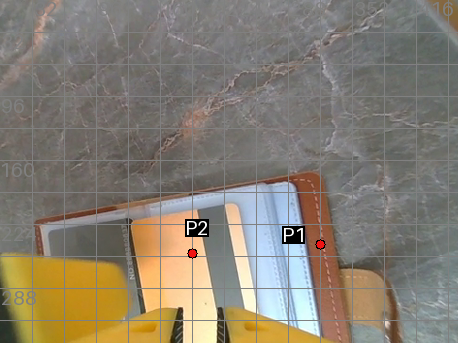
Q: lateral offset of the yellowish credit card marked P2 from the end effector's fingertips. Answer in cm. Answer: left: 0.4
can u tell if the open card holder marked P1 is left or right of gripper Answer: right
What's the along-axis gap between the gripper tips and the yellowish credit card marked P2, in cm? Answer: 6.4
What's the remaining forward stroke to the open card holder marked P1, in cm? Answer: 5.4
